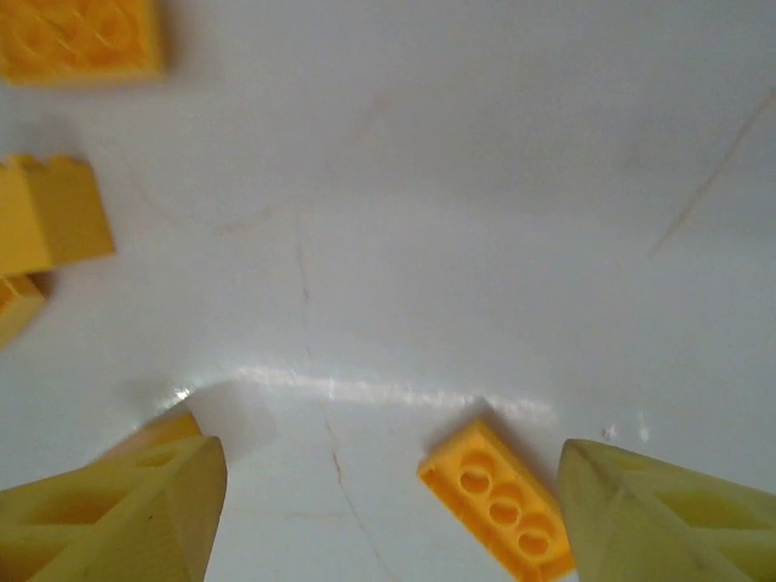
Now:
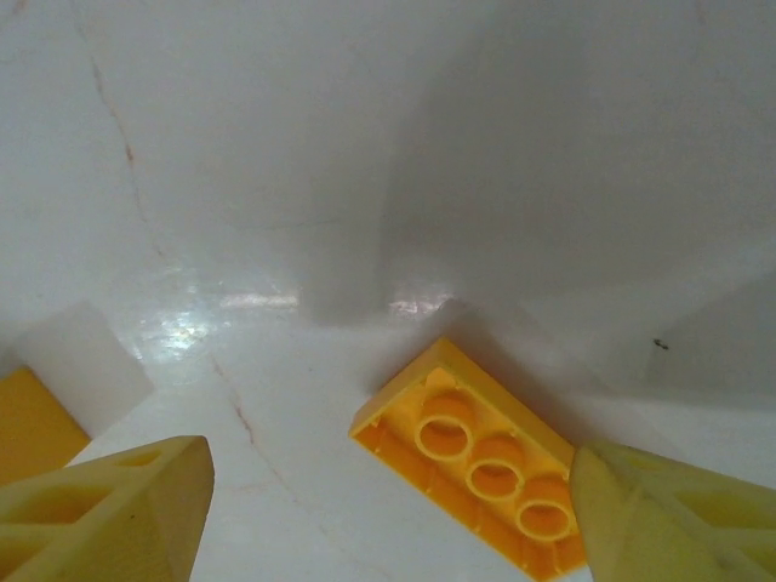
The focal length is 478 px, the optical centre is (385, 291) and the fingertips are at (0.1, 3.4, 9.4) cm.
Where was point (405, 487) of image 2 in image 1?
[446, 513]
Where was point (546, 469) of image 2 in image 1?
[537, 510]
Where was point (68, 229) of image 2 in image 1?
[252, 330]
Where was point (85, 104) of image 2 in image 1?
[287, 264]
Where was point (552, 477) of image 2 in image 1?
[540, 515]
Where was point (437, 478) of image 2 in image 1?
[466, 509]
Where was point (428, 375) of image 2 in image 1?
[468, 439]
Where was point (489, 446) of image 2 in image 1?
[502, 490]
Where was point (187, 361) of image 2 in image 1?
[307, 420]
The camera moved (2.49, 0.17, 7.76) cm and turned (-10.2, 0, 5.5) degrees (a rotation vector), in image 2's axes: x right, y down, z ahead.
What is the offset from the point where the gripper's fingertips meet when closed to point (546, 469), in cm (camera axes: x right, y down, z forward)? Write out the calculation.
Same point in image 1: (537, 510)
Lens distortion: small
Without the rotation = (537, 510) rotated by (10.2, 0, -5.5) degrees = (543, 400)
Disparity in y = 400 − 469 = -69 px
Pixels from centre = 400 − 291 = 109 px
Depth = (focal length × move down − pixels from centre × move ahead) / disparity = (478 × 0.17 − 109 × 7.76) / (-69) = (81.26 − 845.84) / (-69) = -764.58 / (-69) = 11.1 cm
Right of the camera = (x − centre x) × depth / focal length = (546 − 385) × 11.1 / 478 = 3.7 cm
Down from the camera = (y − centre y) × depth / focal length = (469 − 291) × 11.1 / 478 = 4.1 cm
Offset = (right, down, depth) − fingertips = (3.7, 4.1, 11.1) − (0.1, 3.4, 9.4) = (3.6, 0.7, 1.7) cm
Is that point where the fingertips would close? maybe
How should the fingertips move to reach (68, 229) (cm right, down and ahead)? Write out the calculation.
Same point in image 1: (252, 330)
Lens distortion: small
Without the rotation = (252, 330) rotated by (10.2, 0, -5.5) degrees = (252, 257)
Disparity in x = 252 − 68 = 184 px
Pixels from centre = 252 − 385 = -133 px
Depth = (focal length × move right − pixels from centre × move ahead) / disparity = (478 × 2.49 − (-133) × 7.76) / 184 = (1190.22 − (-1032.08)) / 184 = 2222.3 / 184 = 12.1 cm
Right of the camera = (x − centre x) × depth / focal length = (68 − 385) × 12.1 / 478 = -8.0 cm
Down from the camera = (y − centre y) × depth / focal length = (229 − 291) × 12.1 / 478 = -1.6 cm
Offset = (right, down, depth) − fingertips = (-8.0, -1.6, 12.1) − (0.1, 3.4, 9.4) = (-8.1, -5.0, 2.7) cm
Is that point where the fingertips would close? no
